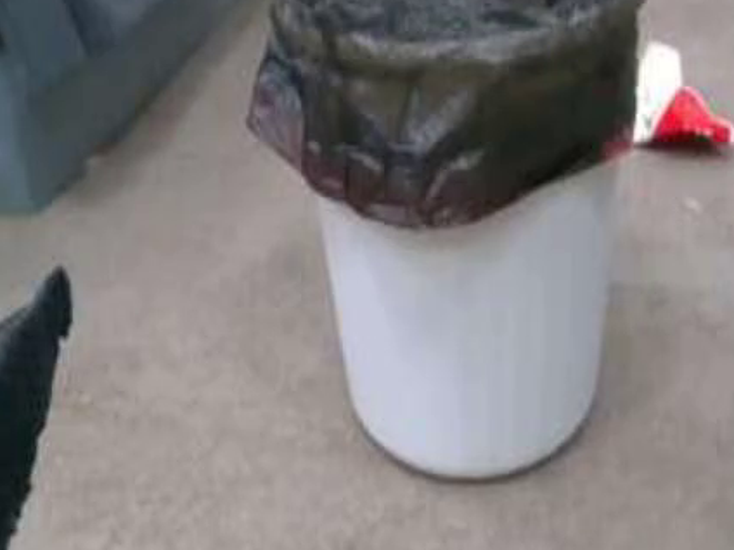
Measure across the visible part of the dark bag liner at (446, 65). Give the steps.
True size ≈ 24.1 cm
Endpoints: (257, 80), (635, 51)
Size in the image = √((635 − 257)² + (80 − 51)²) = 379 px
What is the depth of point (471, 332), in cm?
54.4
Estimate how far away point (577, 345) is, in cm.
57.7
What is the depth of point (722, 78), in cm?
105.4
